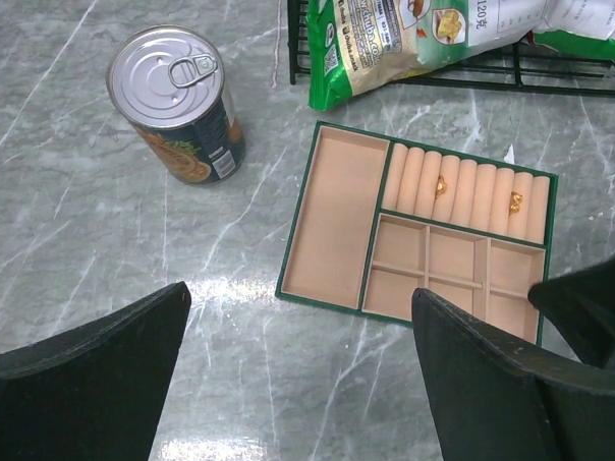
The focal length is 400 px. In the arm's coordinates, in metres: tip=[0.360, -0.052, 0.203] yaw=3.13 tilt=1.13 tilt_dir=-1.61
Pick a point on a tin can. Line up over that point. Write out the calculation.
Tin can: at (165, 81)
Where the gripper would land: (294, 322)
Gap right in the image ≈ -0.089 m
Gap up in the image ≈ 0.145 m
Image right, in the arm's axes = (cos(yaw), sin(yaw)) = (cos(3.13), sin(3.13)) = (-1.000, 0.012)
Image up, in the arm's axes = (-sin(yaw), cos(yaw)) = (-0.012, -1.000)
Move = gap right * image right + gap up * image up = -0.089 * (-1.000, 0.012) + 0.145 * (-0.012, -1.000) = (0.087, -0.146) m
New position = tip + move = (0.360, -0.052) + (0.087, -0.146) = (0.447, -0.198) m
Length of the move = sqrt(0.087^2 + (-0.146)^2) = 0.170 m
Already lined up (within 0.02 m)? 0.170 >= 0.02, so no
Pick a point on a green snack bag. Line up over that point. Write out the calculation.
Green snack bag: at (367, 43)
Where the gripper would land: (294, 322)
Gap right in the image ≈ 0.048 m
Gap up in the image ≈ 0.202 m
Image right, in the arm's axes = (cos(yaw), sin(yaw)) = (cos(3.13), sin(3.13)) = (-1.000, 0.012)
Image up, in the arm's axes = (-sin(yaw), cos(yaw)) = (-0.012, -1.000)
Move = gap right * image right + gap up * image up = 0.048 * (-1.000, 0.012) + 0.202 * (-0.012, -1.000) = (-0.050, -0.201) m
New position = tip + move = (0.360, -0.052) + (-0.050, -0.201) = (0.310, -0.253) m
Length of the move = sqrt((-0.050)^2 + (-0.201)^2) = 0.207 m
Already lined up (within 0.02 m)? 0.207 >= 0.02, so no
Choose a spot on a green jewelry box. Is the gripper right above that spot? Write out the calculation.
Green jewelry box: at (398, 216)
Where the gripper would land: (294, 322)
Gap right in the image ≈ 0.084 m
Gap up in the image ≈ 0.088 m
Image right, in the arm's axes = (cos(yaw), sin(yaw)) = (cos(3.13), sin(3.13)) = (-1.000, 0.012)
Image up, in the arm's axes = (-sin(yaw), cos(yaw)) = (-0.012, -1.000)
Move = gap right * image right + gap up * image up = 0.084 * (-1.000, 0.012) + 0.088 * (-0.012, -1.000) = (-0.085, -0.087) m
New position = tip + move = (0.360, -0.052) + (-0.085, -0.087) = (0.275, -0.139) m
Length of the move = sqrt((-0.085)^2 + (-0.087)^2) = 0.122 m
Lined up (within 0.02 m)? 0.122 >= 0.02, so no
